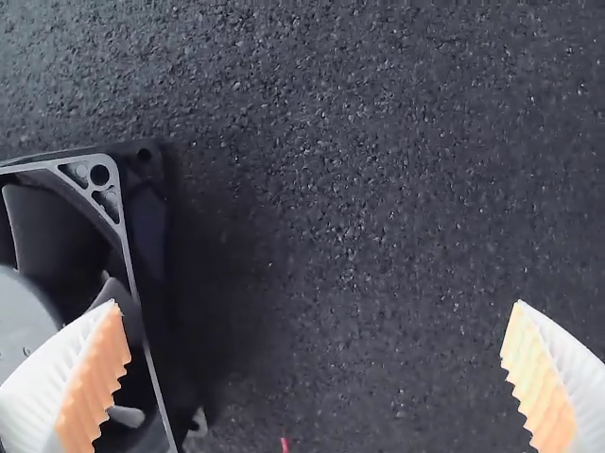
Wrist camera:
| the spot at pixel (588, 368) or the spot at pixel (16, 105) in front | spot at pixel (588, 368) |
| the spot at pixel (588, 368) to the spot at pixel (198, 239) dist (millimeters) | 105 |
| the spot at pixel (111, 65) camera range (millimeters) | 126 |
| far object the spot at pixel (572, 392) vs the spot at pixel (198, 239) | spot at pixel (198, 239) |
